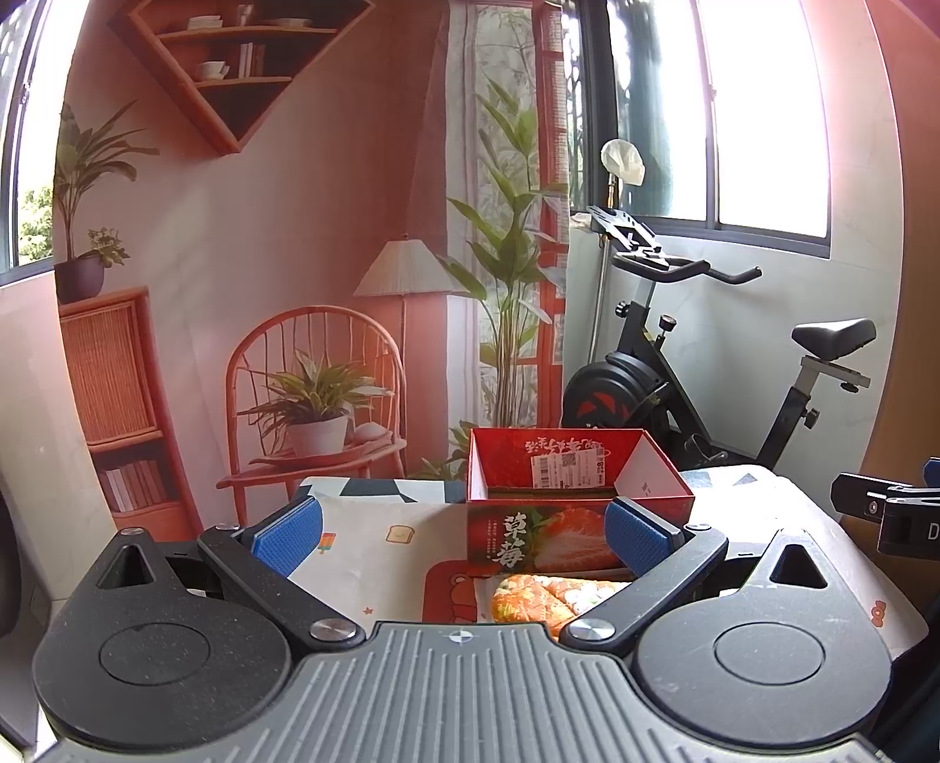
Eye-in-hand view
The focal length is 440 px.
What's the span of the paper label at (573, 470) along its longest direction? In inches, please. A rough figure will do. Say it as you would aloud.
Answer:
Five inches.
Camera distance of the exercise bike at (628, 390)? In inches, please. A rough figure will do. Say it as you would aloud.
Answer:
Fifty-four inches.
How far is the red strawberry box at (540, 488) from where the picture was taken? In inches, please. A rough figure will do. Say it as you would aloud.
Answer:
Thirty inches.
